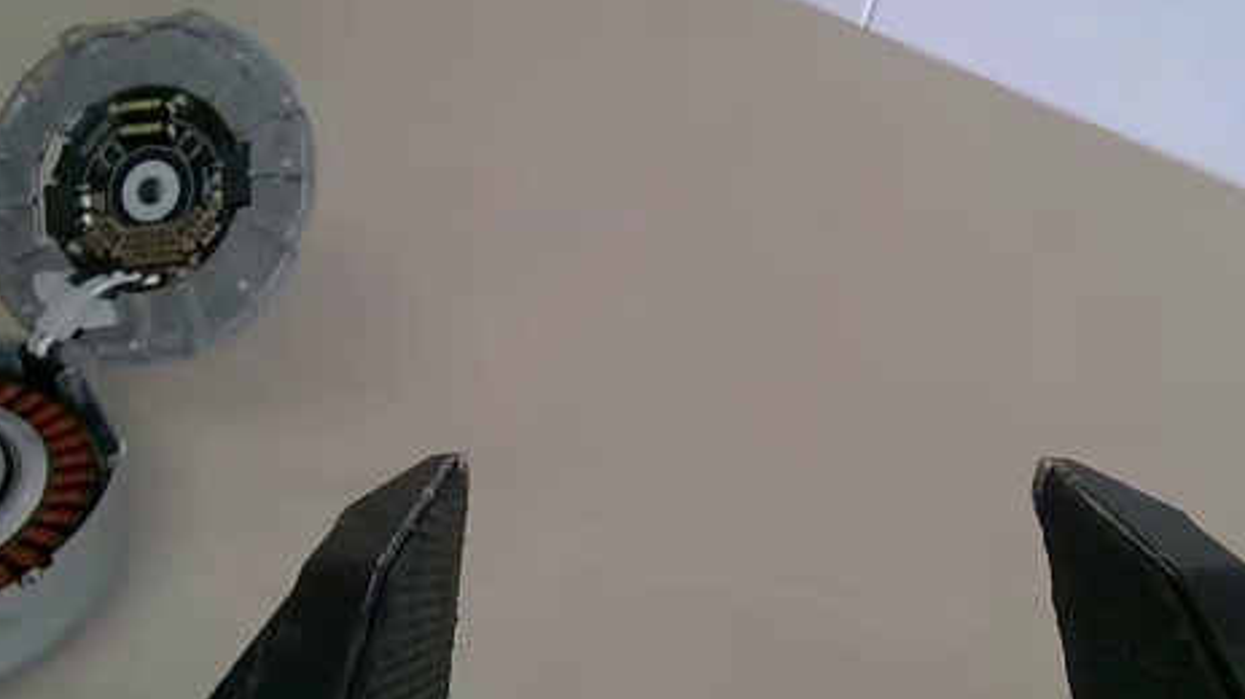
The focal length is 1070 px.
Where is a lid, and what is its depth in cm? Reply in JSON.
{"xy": [146, 157], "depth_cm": 25.6}
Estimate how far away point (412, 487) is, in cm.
9.5
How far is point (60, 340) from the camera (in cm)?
24.7
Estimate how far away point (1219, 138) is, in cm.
51.0
